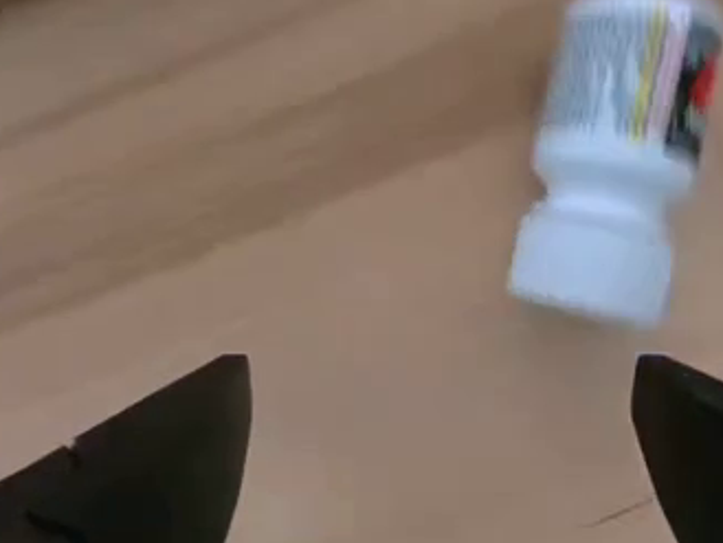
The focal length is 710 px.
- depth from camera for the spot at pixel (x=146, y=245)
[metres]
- Looks like 0.192m.
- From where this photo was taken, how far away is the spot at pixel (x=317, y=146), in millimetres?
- Somewhere near 187mm.
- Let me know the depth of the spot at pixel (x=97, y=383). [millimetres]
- Its depth is about 192mm.
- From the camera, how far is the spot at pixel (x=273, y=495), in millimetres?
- Approximately 183mm.
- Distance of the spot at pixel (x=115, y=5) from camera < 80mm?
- no
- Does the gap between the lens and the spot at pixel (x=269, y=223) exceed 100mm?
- yes
